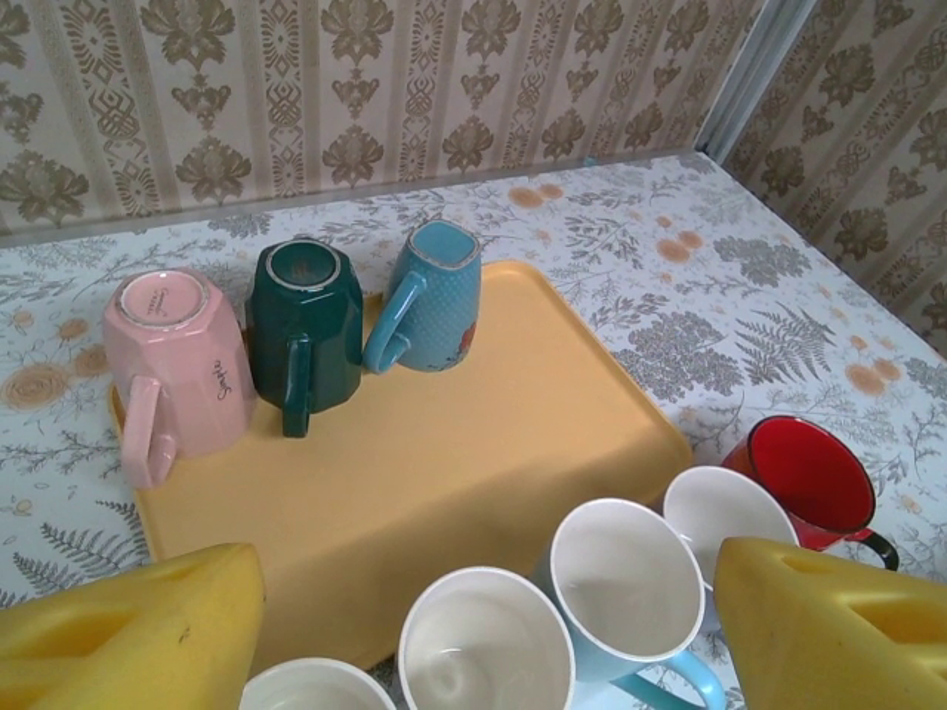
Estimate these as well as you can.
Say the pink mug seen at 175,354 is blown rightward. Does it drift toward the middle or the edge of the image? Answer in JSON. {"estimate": "the middle"}
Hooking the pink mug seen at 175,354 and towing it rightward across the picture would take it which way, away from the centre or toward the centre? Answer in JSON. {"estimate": "toward the centre"}
